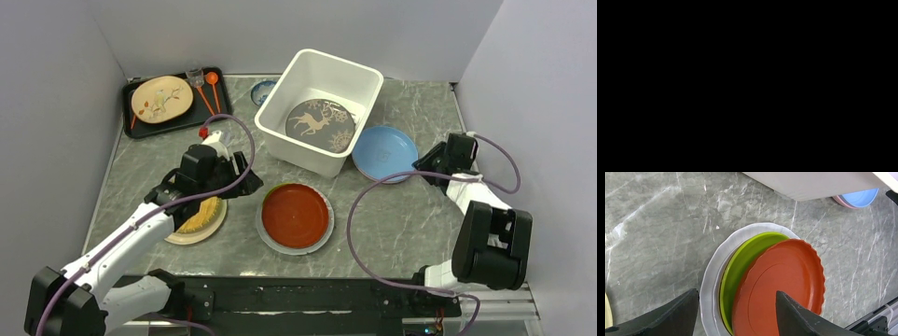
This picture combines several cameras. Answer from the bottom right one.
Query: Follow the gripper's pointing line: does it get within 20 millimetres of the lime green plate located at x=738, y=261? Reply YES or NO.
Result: NO
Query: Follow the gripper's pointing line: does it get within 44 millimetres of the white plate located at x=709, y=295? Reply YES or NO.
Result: NO
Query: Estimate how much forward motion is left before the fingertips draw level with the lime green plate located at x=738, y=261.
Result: 7.3 centimetres
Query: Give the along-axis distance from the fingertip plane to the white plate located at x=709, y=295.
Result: 5.1 centimetres
